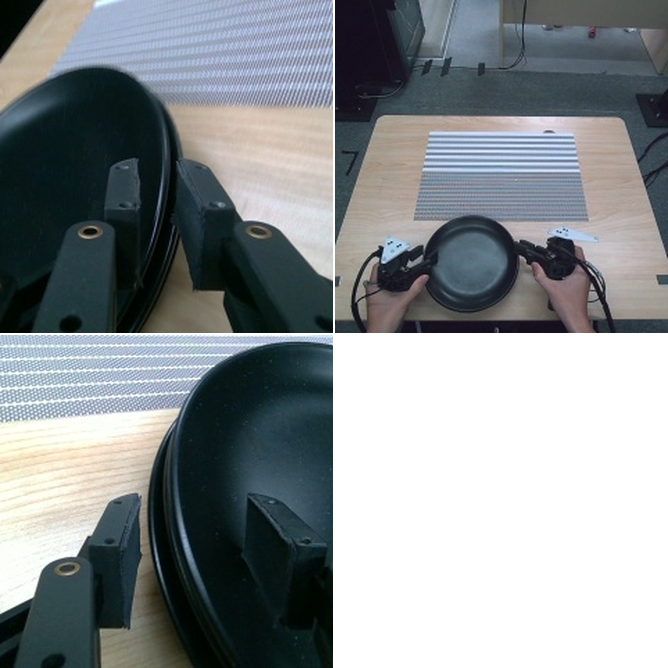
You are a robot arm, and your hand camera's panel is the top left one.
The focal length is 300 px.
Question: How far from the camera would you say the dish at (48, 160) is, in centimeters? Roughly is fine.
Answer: The camera is 22 cm from the dish at (48, 160).

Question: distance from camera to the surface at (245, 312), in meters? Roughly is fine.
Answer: Its depth is about 0.07 m.

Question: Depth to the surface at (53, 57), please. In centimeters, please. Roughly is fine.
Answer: It's 36 cm away.

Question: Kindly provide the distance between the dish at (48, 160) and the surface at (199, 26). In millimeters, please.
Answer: About 159 mm apart.

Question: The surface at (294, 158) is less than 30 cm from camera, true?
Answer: Yes.

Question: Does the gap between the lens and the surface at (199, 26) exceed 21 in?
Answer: No.

